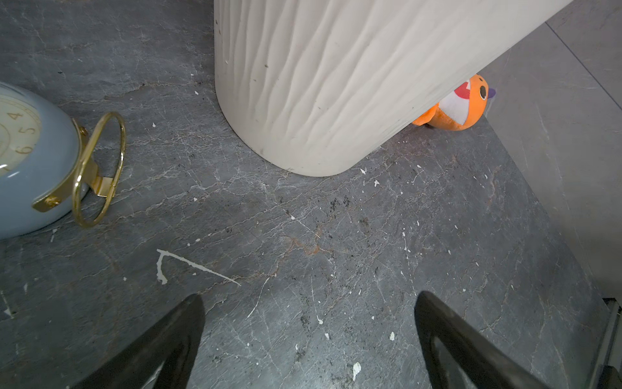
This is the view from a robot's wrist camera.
Q1. From the jaws, how far left or right is the orange plush fish located at (456, 112)?
A1. right: 24.8 centimetres

Q2. fingertips to the orange plush fish located at (456, 112), forward component along the approach axis only?
A2. 31.0 centimetres

Q3. Robot, how far up or down in your own frame do you need to shift to line up with the orange plush fish located at (456, 112)?
A3. up: 2.5 centimetres

